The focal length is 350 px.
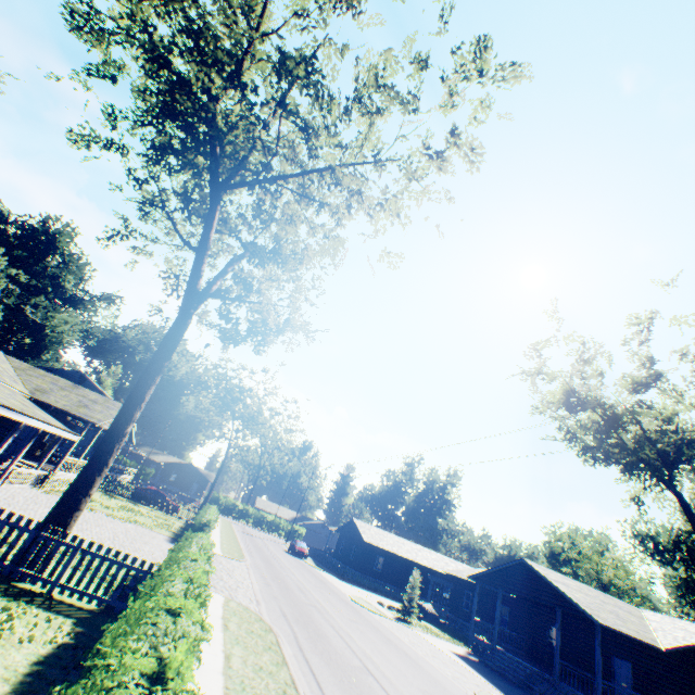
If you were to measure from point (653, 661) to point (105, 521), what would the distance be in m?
32.0

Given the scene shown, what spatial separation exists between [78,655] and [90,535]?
10788mm

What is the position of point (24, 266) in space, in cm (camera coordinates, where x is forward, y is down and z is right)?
(4731, -1101, -4399)

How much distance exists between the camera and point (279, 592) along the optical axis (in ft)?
62.7

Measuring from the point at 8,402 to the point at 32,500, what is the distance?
5.60m

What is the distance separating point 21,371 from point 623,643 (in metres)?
44.0

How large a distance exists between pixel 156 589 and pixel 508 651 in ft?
96.4

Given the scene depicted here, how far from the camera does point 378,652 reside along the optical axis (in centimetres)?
1523

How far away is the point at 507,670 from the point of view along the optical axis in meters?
20.9

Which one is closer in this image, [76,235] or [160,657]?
[160,657]

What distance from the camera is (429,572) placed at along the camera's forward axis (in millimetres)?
44688

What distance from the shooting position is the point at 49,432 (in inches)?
1128

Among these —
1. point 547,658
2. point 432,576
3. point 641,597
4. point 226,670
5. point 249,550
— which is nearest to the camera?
point 226,670

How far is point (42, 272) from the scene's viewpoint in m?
53.9

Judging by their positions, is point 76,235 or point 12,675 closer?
point 12,675

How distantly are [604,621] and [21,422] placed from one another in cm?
3182

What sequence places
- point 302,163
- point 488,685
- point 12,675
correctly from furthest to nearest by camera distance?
point 488,685
point 302,163
point 12,675

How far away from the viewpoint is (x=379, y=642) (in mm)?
17000

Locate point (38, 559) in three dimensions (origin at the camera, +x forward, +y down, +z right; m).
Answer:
(8.74, 5.34, -7.77)

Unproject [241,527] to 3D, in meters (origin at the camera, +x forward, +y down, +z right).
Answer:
(54.88, 28.38, -16.72)

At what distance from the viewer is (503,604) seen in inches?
1195

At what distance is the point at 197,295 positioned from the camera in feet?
41.7

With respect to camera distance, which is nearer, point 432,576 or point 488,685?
point 488,685
